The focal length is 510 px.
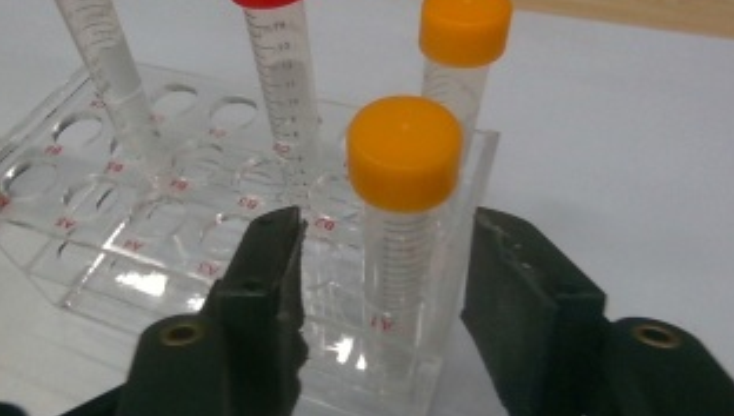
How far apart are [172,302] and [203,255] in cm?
7.3

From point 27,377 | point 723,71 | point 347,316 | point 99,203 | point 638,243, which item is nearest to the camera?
point 347,316

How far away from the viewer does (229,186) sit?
15.3 cm

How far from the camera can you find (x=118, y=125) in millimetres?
170

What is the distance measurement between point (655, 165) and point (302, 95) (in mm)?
187

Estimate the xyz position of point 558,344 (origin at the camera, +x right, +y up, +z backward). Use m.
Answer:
(0.027, -0.019, -0.073)

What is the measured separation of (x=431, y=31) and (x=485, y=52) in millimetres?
13

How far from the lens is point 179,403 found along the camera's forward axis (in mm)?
55

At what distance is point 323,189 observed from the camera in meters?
0.152

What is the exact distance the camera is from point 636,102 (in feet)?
0.925

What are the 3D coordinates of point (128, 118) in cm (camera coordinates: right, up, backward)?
(-8.3, 3.1, -17.3)

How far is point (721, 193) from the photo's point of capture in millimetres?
241

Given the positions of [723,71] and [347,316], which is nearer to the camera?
[347,316]

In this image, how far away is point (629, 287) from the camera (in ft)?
0.690

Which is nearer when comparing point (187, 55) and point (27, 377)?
point (27, 377)

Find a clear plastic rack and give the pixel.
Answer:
(24, 193)

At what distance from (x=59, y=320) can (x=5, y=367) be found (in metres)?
0.025

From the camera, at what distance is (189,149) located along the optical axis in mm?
164
